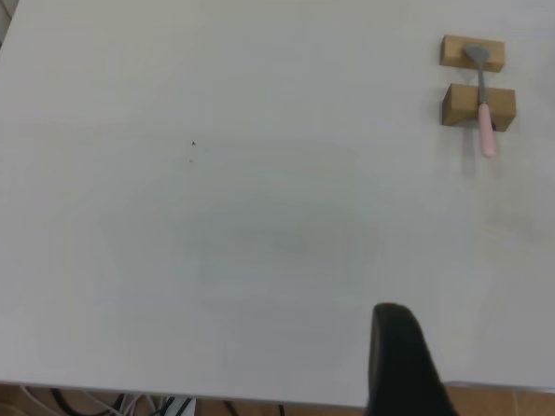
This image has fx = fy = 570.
The distance between the camera and the surface at (230,2) comes out to 0.648 metres.
The vector from the surface at (530,387) to the surface at (242,366) has a length of 0.231 metres.
In camera coordinates, the surface at (549,224) has a depth of 0.528 metres.
